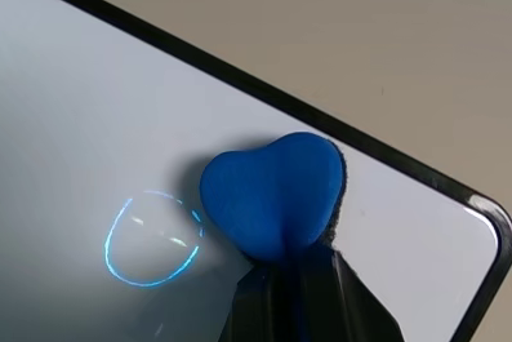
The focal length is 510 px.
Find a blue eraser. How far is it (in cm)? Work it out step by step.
Position in the image: (274, 196)
Edges: (212, 220), (345, 183)
Span in the image = sqrt((345 - 212)**2 + (220 - 183)**2) = 138 px
Physical span ~ 3.7 cm
Distance from the camera = focal length * physical span / span in the image = 510 * 3.7 / 138 = 13.7 cm
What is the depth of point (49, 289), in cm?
16.9
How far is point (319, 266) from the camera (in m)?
0.113
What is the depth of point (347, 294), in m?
0.102
